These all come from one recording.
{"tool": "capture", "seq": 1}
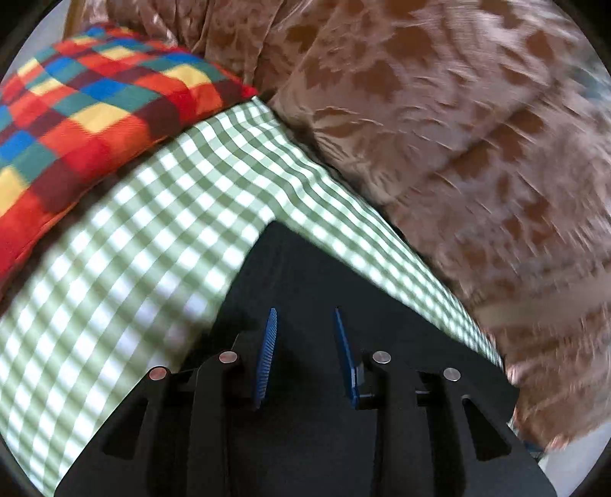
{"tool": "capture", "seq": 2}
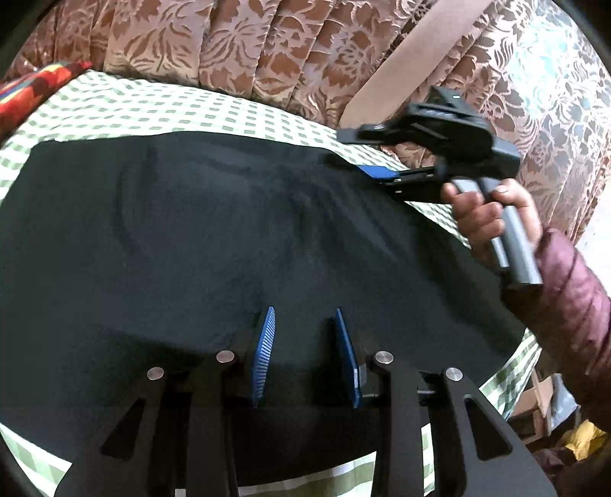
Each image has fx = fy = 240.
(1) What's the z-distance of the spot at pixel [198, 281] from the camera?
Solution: 0.114 m.
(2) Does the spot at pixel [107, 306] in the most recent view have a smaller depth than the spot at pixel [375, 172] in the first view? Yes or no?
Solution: Yes.
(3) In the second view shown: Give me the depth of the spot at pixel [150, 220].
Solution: 0.118 m.
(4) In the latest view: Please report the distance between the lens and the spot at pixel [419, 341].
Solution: 0.151 m.
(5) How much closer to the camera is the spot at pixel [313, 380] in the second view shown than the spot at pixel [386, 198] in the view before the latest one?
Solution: 0.199 m.
